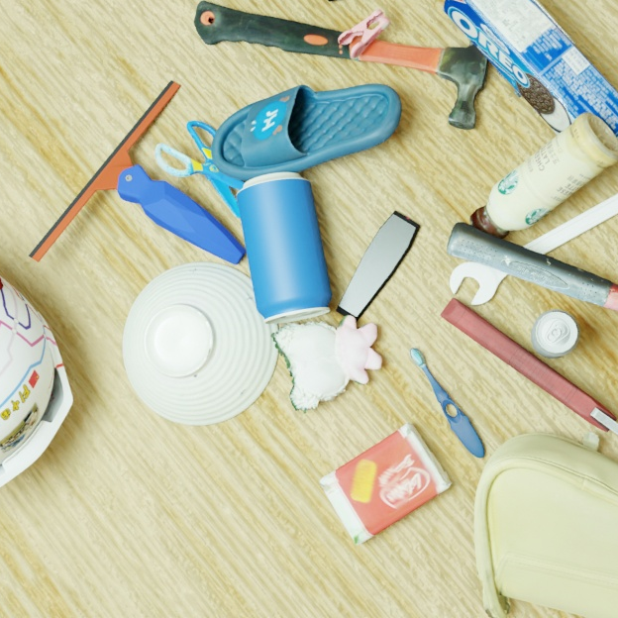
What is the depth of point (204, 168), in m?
0.964
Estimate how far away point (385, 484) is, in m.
0.902
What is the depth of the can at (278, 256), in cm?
94.2
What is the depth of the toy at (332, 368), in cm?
94.2
